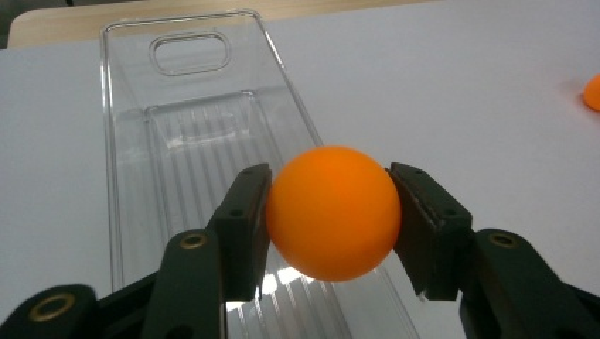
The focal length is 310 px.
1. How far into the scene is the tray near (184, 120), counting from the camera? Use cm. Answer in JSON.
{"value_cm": 25}
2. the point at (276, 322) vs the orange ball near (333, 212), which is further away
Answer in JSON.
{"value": "point at (276, 322)"}
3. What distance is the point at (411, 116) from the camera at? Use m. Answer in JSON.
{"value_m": 0.28}
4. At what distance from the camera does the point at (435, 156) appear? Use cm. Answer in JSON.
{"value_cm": 25}
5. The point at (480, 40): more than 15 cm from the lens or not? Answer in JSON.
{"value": true}
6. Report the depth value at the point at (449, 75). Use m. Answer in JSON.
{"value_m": 0.31}
